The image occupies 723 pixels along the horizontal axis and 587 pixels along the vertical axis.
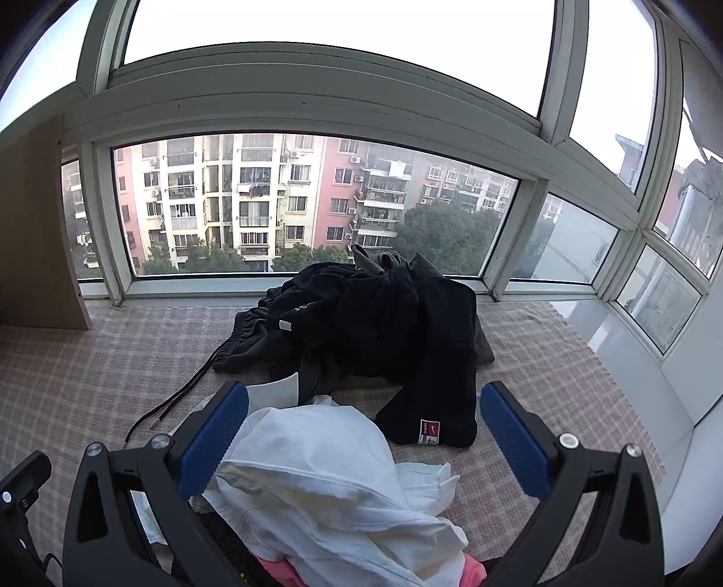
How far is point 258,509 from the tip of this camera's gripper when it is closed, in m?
0.14

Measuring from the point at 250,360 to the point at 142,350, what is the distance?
211mm

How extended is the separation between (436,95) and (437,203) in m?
0.24

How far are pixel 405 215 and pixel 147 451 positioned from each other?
548 millimetres

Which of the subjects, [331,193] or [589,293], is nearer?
[331,193]

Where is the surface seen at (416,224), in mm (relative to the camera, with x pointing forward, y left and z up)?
(554, -112, 158)

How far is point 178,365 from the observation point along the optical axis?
35.7 centimetres

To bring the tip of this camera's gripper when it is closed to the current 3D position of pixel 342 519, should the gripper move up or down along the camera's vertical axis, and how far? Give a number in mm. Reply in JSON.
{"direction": "down", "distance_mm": 98}

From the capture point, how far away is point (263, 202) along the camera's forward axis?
45.0 cm

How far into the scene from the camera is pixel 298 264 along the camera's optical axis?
0.55 meters

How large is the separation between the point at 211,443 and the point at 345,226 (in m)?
0.49

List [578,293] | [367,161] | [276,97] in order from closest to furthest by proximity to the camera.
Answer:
1. [276,97]
2. [367,161]
3. [578,293]

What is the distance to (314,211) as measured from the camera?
486 millimetres

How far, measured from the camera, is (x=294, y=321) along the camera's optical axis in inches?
13.44

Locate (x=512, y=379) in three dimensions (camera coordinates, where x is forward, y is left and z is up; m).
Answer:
(0.461, -0.287, -0.150)

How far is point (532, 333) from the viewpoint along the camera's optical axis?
0.59 meters

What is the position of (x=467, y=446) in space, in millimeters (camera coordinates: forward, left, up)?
(337, -150, -207)

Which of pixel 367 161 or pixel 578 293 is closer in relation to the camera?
pixel 367 161

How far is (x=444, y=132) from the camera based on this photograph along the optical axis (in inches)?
14.83

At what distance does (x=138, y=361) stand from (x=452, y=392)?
19.55 inches

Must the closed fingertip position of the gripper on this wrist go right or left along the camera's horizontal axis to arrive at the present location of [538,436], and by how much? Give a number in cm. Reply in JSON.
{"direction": "right", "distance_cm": 5.3}

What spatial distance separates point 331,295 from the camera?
0.36 m

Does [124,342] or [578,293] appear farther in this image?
[578,293]

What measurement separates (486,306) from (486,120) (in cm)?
43.6

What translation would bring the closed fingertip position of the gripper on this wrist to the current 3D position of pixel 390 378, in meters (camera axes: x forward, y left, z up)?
(0.281, -0.041, -0.082)

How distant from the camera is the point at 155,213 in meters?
0.40

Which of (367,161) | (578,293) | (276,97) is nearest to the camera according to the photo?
(276,97)
